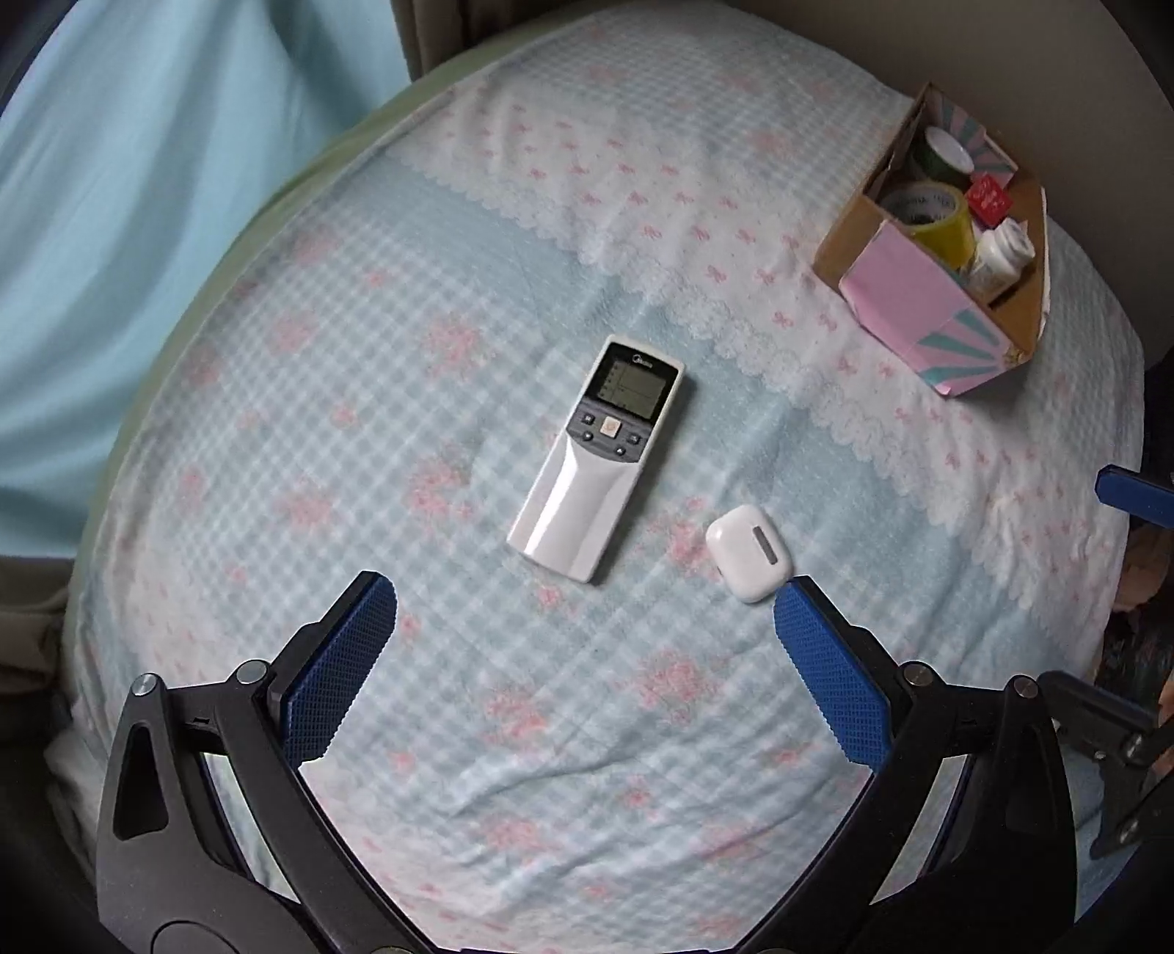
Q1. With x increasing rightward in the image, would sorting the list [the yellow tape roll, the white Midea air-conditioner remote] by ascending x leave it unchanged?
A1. No

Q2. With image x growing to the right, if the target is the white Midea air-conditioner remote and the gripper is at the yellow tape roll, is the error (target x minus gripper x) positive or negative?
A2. Negative

